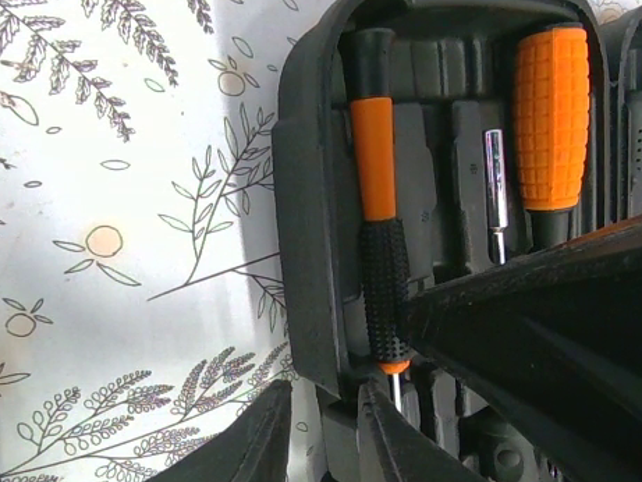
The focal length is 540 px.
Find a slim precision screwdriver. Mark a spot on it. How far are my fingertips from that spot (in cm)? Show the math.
Where the fingertips would meet: at (320, 391), depth ≈ 14.9 cm
Slim precision screwdriver: at (364, 48), depth ≈ 13.7 cm
Ahead = object depth - fingertip depth = 13.7 - 14.9 = -1.2 cm
Right of the fingertips ≈ 1.1 cm
Down from the fingertips ≈ -8.9 cm
Straight-line distance = √(ahead² + right² + down²) = √((-1.2)² + 1.1² + (-8.9)²) = 9.0 cm
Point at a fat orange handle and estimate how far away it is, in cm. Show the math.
Pixel: (552, 57)
Opposite edges: (552, 28), (552, 211)
Size in the image = 211 - 28 = 183 px
True size ≈ 6.2 cm
Depth = focal length × true size / size in the image = 540 × 6.2 / 183 = 18.3 cm
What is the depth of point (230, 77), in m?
0.148
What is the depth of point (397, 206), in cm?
15.8
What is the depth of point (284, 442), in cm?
12.6
